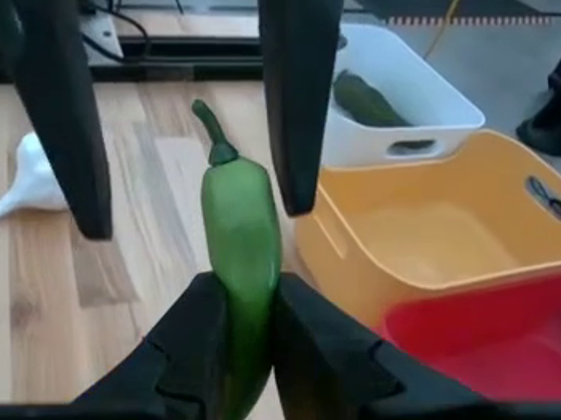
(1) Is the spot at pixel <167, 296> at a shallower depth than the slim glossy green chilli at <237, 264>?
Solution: No.
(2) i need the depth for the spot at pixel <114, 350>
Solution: About 30.9 cm.
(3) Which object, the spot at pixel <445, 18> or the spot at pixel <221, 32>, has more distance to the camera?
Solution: The spot at pixel <445, 18> lies farther out.
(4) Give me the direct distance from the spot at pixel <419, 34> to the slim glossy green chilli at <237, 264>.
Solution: About 354.4 cm.
